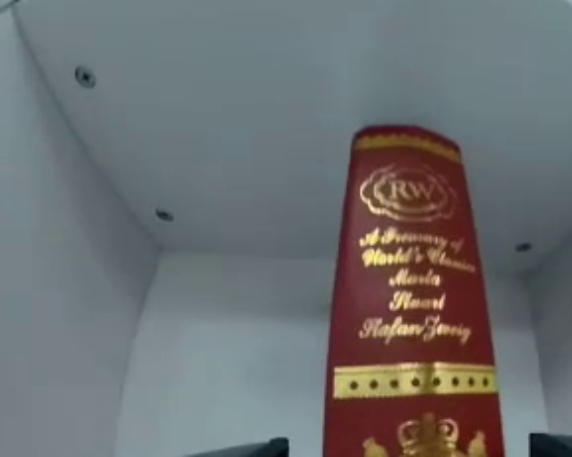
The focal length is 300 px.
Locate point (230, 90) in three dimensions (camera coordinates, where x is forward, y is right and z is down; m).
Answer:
(0.163, -0.031, -0.071)

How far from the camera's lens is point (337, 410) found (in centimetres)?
6.9

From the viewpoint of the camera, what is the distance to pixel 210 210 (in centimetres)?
25.0

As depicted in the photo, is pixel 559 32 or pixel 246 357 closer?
pixel 559 32

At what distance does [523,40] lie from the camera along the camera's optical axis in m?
0.097

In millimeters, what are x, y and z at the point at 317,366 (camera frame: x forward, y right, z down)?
(229, 20, 111)

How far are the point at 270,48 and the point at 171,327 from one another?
0.234 m

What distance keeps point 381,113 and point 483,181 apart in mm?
80

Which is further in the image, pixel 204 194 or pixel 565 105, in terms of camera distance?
pixel 204 194

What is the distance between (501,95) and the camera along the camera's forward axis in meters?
0.119

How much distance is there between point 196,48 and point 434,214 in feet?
0.445

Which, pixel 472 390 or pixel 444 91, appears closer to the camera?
pixel 472 390

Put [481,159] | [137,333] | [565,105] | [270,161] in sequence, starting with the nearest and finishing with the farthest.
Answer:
[565,105] → [481,159] → [270,161] → [137,333]

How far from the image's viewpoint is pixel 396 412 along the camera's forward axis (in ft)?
0.201

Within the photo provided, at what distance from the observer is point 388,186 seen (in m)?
0.105

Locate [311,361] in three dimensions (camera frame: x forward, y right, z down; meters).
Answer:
(0.233, 0.016, 0.107)

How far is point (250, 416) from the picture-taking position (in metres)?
0.218

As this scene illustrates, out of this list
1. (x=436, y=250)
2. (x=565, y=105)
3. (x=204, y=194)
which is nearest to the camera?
(x=436, y=250)

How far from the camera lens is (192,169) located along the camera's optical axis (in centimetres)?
21.7

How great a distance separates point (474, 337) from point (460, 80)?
0.121 metres

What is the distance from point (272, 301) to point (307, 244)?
0.196 feet

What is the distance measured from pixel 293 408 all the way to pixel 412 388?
7.19 inches

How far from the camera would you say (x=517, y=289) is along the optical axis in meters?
0.226
